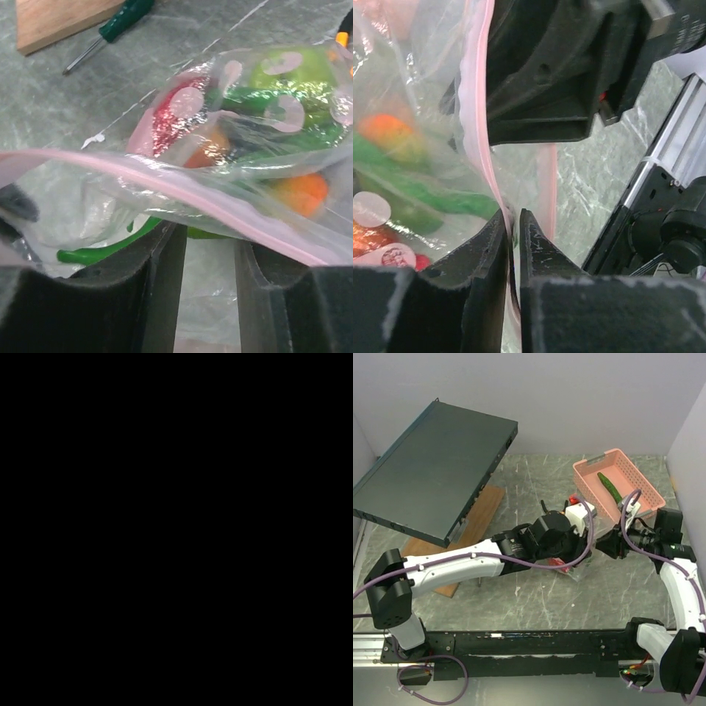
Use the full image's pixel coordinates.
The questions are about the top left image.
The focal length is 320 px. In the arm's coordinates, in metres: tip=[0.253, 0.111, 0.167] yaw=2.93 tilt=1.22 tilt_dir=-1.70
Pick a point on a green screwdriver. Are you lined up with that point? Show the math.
Green screwdriver: at (118, 26)
Going straight down, the gripper lands at: (258, 251)
Offset right in the picture ≈ -0.169 m
Offset up in the picture ≈ 0.291 m
Picture right, in the arm's axes = (cos(yaw), sin(yaw)) = (cos(2.93), sin(2.93)) = (-0.978, 0.210)
Picture up, in the arm's axes = (-sin(yaw), cos(yaw)) = (-0.210, -0.978)
Move = offset right × picture right + offset up × picture up = -0.169 × (-0.978, 0.210) + 0.291 × (-0.210, -0.978) = (0.104, -0.320) m
Target = tip + move = (0.253, 0.111) + (0.104, -0.320) = (0.357, -0.209) m
Length of the move = √(0.104² + (-0.320)²) = 0.336 m
Lined up (within 0.02 m)? 0.336 ≥ 0.02, so no
